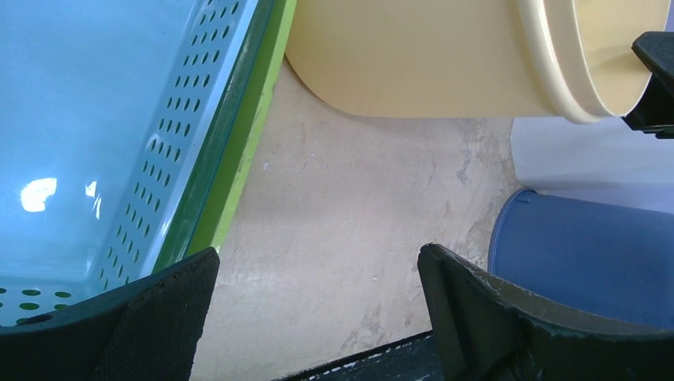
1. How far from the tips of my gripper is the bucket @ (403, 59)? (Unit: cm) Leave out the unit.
16.6
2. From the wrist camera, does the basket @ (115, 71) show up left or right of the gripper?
left
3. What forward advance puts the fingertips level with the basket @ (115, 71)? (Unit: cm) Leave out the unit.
12.4
